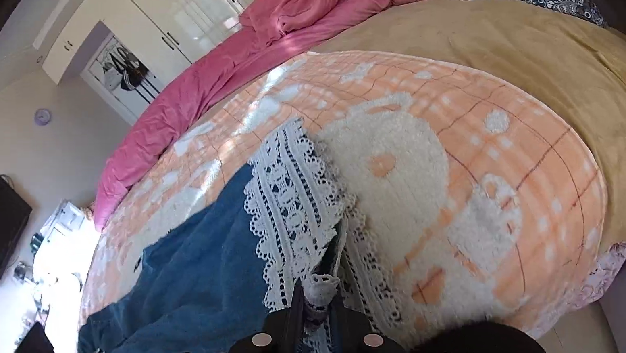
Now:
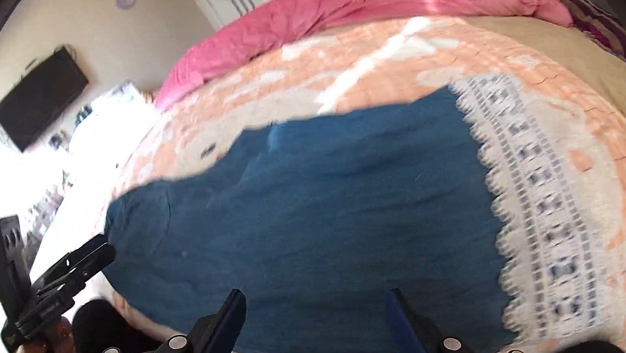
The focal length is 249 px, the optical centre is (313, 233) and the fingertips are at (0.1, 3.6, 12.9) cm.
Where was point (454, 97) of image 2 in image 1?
[251, 170]
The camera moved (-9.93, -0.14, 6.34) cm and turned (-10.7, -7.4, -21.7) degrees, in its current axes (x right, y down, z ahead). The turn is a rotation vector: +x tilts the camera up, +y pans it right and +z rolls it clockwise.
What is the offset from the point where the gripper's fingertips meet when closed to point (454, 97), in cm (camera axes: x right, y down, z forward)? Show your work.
Same point in image 1: (251, 170)
Lens distortion: too large to triangulate
Estimated depth ≈ 14.5 cm
Right of the camera ≈ 10.7 cm
Down from the camera ≈ -10.2 cm
Offset = (right, down, depth) - fingertips = (10.7, -10.2, 14.5) - (0.1, 3.6, 12.9) = (10.6, -13.8, 1.6) cm
If I closed now, would that point be between the fingertips? no
